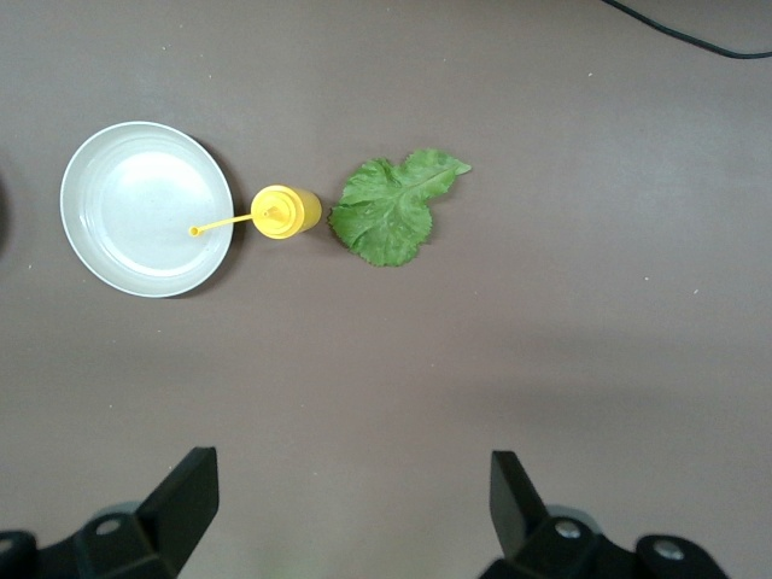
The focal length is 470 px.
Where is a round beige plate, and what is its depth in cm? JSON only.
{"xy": [147, 208], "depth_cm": 54.9}
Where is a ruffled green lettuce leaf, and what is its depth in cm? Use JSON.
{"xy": [392, 209], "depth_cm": 53.8}
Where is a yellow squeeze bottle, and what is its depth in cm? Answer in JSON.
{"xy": [282, 212], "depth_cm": 40.7}
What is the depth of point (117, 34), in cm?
51.9
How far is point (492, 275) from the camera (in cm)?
56.9
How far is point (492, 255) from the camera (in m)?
0.565
